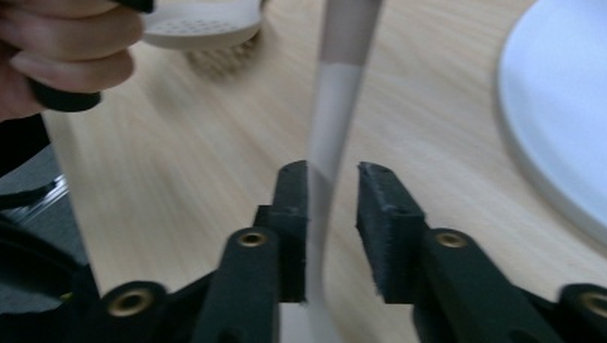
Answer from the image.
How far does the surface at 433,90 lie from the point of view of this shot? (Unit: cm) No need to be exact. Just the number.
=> 20
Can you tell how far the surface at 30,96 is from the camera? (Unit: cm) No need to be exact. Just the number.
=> 14
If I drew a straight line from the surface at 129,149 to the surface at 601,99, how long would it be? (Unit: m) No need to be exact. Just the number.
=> 0.30
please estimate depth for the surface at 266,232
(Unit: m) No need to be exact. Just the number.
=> 0.07
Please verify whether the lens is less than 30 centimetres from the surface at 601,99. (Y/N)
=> Y.
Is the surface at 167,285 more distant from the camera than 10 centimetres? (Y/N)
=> Y.
